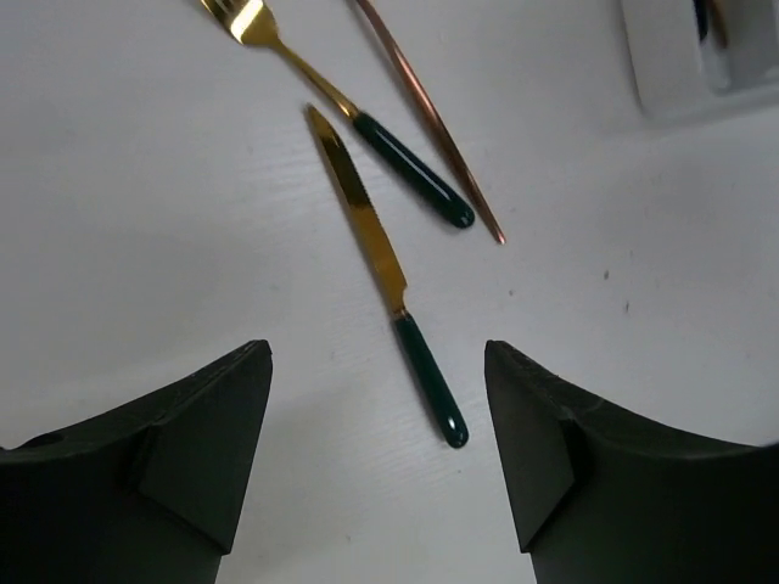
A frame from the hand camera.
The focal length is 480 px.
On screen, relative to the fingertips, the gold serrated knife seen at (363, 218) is higher.
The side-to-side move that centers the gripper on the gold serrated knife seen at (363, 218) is 9 mm to the left.
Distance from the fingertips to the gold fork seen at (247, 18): 177 mm.
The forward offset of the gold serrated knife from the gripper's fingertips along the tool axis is 105 mm.
